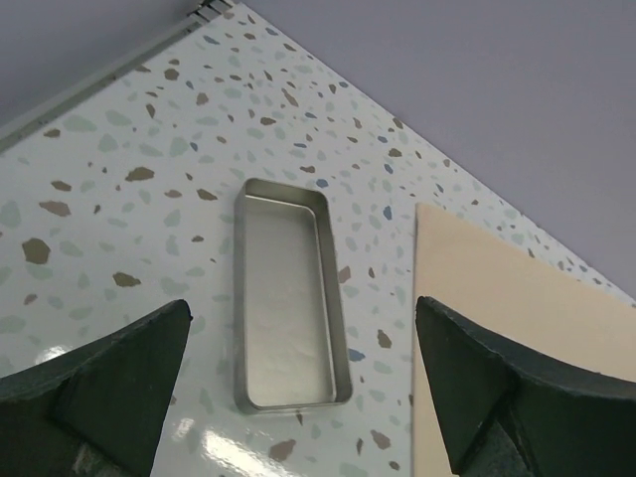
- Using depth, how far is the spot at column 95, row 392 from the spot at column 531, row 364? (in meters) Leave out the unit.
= 0.097
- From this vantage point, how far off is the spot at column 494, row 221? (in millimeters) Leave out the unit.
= 563
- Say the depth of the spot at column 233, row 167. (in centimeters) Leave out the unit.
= 38.8
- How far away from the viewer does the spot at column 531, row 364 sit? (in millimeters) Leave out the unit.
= 85
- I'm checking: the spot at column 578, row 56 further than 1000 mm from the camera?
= no
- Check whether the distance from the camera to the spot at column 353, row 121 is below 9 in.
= no
